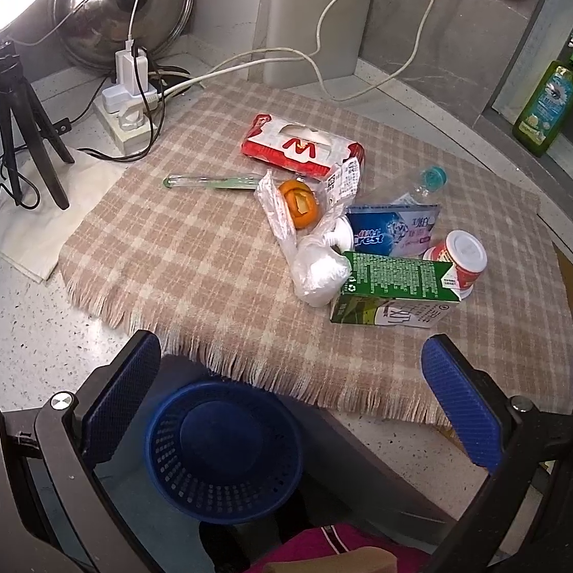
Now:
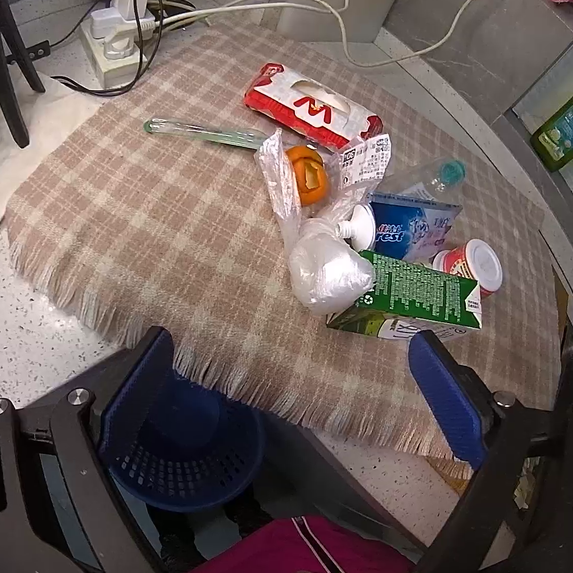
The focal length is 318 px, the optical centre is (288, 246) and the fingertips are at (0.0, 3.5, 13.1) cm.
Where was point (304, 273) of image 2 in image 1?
[302, 278]
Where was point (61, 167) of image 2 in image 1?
[101, 221]
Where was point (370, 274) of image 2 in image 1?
[347, 266]
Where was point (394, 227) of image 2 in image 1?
[373, 231]
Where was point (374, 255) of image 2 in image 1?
[354, 253]
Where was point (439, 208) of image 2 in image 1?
[415, 209]
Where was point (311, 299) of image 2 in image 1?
[304, 293]
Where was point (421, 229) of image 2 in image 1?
[400, 230]
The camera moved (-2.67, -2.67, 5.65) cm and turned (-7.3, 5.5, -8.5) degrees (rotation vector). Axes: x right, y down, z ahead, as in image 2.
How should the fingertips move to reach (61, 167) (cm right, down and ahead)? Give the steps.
Same point in image 1: (101, 221)
Lens distortion: too large to triangulate
Depth by eye ≈ 21.3 cm
Right of the camera ≈ -19.3 cm
Down from the camera ≈ -6.7 cm
Offset = (right, down, depth) − fingertips = (-19.3, -6.7, 21.3) − (0.0, 3.5, 13.1) = (-19.3, -10.2, 8.2) cm
Between the fingers? no
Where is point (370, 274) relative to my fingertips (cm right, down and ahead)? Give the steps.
Same point in image 1: (347, 266)
Lens distortion: small
Corrected for the turn = (347, 266) rotated by (7.3, -5.5, 8.5) degrees = (315, 232)
Disparity in x = 315 − 370 = -55 px
Pixels from centre = 315 − 288 = 27 px
Depth = (focal length × move right − pixels from centre × move ahead) / disparity = (318 × (-2.67) − 27 × 5.65) / (-55) = (-849.06 − 152.55) / (-55) = -1001.61 / (-55) = 18.2 cm
Right of the camera = (x − centre x) × depth / focal length = (370 − 288) × 18.2 / 318 = 4.7 cm
Down from the camera = (y − centre y) × depth / focal length = (274 − 246) × 18.2 / 318 = 1.6 cm
Offset = (right, down, depth) − fingertips = (4.7, 1.6, 18.2) − (0.0, 3.5, 13.1) = (4.7, -1.9, 5.1) cm
Between the fingers? no
